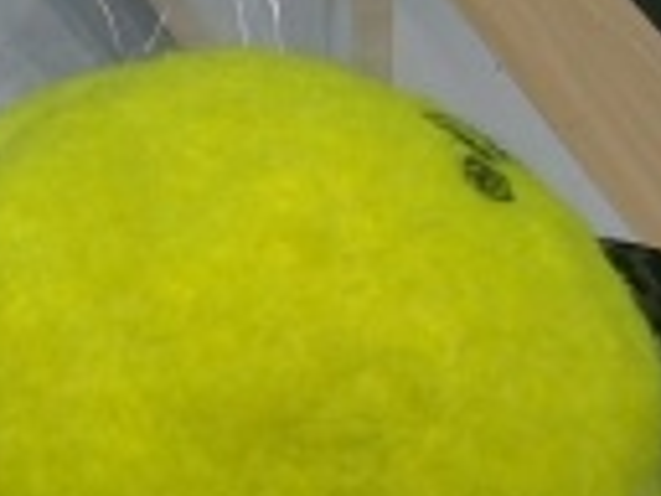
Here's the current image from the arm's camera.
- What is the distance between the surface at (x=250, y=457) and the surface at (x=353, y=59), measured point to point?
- 22.6 centimetres
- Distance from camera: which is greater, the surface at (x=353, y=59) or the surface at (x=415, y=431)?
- the surface at (x=353, y=59)
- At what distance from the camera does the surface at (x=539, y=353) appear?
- 7.5 centimetres
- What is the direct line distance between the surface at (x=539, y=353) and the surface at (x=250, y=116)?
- 2.5 centimetres
